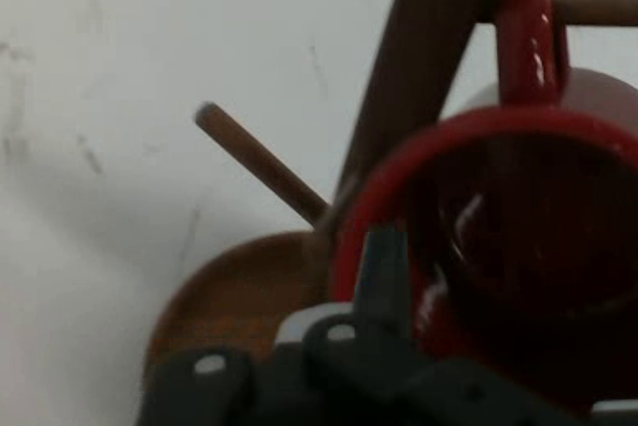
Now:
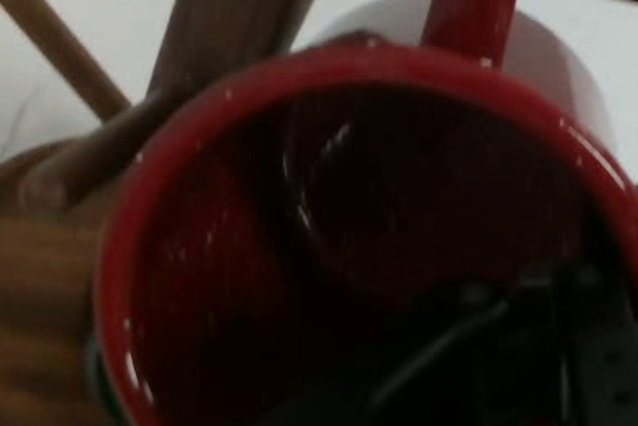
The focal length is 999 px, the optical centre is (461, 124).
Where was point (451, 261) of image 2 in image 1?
[569, 248]
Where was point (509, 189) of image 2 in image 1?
[605, 185]
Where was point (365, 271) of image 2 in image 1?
[504, 266]
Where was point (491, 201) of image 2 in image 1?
[593, 196]
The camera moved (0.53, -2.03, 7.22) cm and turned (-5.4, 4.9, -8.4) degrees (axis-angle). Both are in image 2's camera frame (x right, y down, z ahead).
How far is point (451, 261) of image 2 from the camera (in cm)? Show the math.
Match in image 1: (569, 248)
Lens distortion: small
Without the rotation = (569, 248) rotated by (5.4, -4.9, 8.4) degrees = (471, 161)
Disparity in y = 161 − 261 = -100 px
Pixels from centre = 161 − 124 = 37 px
Depth = (focal length × move down − pixels from centre × move ahead) ÷ disparity = (999 × (-2.03) − 37 × 7.22) ÷ (-100) = (-2027.97 − 267.14) ÷ (-100) = -2295.11 ÷ (-100) = 23.0 cm
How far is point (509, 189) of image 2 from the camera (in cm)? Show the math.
Match in image 1: (605, 185)
Lens distortion: small
Without the rotation = (605, 185) rotated by (5.4, -4.9, 8.4) degrees = (515, 105)
Disparity in y = 105 − 189 = -84 px
Pixels from centre = 105 − 124 = -19 px
Depth = (focal length × move down − pixels from centre × move ahead) ÷ disparity = (999 × (-2.03) − (-19) × 7.22) ÷ (-84) = (-2027.97 − (-137.18)) ÷ (-84) = -1890.79 ÷ (-84) = 22.5 cm
